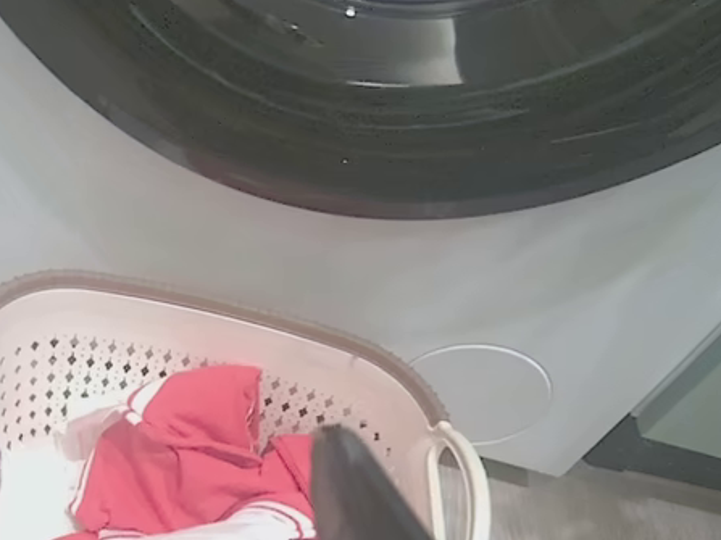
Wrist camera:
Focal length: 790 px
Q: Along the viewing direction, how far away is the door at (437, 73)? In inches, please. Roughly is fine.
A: 18 in
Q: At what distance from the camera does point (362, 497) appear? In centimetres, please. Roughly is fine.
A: 9 cm
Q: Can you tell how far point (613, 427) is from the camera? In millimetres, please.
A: 716 mm
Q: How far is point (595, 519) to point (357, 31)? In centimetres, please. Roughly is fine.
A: 49 cm
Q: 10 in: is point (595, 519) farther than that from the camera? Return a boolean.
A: True
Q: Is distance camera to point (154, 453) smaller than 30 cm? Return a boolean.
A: False
